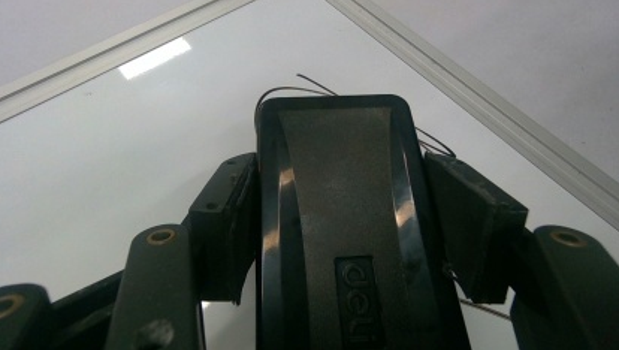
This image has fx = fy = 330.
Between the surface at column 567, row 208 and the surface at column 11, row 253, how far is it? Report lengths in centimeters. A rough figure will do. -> ~20 centimeters.
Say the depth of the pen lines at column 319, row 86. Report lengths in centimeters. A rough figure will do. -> ~15 centimeters.
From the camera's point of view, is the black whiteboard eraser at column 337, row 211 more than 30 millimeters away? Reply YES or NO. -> YES.
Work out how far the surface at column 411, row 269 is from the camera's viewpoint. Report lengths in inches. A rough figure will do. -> ~3 inches.
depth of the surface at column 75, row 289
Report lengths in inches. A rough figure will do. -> ~4 inches.
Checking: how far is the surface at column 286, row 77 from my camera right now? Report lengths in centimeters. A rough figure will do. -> ~15 centimeters.
